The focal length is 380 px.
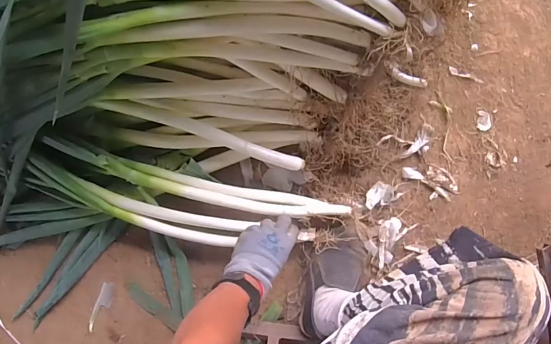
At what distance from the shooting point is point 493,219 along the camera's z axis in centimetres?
62.2

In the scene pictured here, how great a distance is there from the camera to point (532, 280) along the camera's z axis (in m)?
0.287

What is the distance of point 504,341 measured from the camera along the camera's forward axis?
0.880 feet

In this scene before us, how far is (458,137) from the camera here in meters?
0.627

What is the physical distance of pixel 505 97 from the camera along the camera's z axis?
61.3cm

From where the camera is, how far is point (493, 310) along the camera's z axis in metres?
0.281
